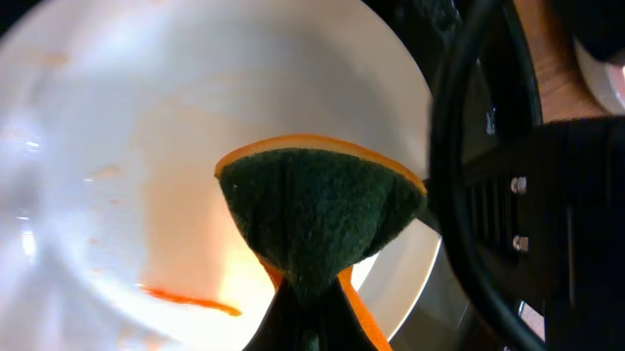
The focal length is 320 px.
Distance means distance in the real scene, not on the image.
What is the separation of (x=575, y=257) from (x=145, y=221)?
153 mm

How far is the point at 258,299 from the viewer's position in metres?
0.15

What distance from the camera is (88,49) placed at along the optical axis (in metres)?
0.11

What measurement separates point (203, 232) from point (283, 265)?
6.9cm

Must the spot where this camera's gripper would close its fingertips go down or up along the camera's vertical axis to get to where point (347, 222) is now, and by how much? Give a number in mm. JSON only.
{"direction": "up", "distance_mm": 22}

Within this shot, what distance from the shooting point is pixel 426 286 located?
0.602 ft

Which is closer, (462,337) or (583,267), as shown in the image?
(583,267)

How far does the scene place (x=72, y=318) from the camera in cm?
11.9

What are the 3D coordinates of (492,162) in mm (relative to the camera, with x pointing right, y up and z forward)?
(74, 6, 130)

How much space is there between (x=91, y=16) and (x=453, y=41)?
0.18m

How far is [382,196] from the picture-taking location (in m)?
0.08

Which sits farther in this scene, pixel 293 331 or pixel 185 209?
pixel 185 209

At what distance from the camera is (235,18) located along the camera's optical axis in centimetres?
13.4

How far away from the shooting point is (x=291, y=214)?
0.259 feet

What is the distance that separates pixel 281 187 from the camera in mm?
80

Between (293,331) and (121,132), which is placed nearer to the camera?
(293,331)

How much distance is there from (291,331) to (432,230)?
0.13 meters

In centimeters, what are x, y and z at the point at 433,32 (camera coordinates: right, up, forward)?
(6.8, 8.1, 17.8)

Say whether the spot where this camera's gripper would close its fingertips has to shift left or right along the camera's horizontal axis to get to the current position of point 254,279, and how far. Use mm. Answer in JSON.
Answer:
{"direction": "left", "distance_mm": 26}

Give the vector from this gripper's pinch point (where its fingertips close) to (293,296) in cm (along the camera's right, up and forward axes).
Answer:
(-0.4, 0.4, -1.9)

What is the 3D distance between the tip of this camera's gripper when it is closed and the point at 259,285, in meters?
0.06

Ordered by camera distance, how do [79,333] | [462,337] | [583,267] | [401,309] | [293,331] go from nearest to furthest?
[293,331], [583,267], [79,333], [401,309], [462,337]

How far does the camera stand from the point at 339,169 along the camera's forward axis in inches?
3.18

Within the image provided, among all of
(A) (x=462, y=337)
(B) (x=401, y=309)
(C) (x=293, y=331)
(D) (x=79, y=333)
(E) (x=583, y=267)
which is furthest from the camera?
(A) (x=462, y=337)

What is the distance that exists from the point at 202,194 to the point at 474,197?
12.0 centimetres

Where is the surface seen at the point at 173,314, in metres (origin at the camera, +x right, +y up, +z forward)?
(-0.060, -0.059, 0.135)

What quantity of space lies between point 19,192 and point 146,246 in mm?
45
